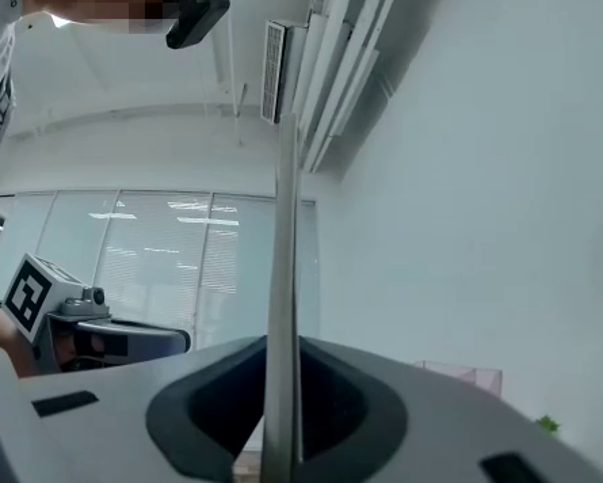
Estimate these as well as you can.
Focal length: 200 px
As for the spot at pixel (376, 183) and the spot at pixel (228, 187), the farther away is the spot at pixel (228, 187).
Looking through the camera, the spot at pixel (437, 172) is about 0.9 m away.
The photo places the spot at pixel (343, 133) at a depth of 2.2 m.
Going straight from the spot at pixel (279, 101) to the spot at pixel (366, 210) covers 1.2 m.
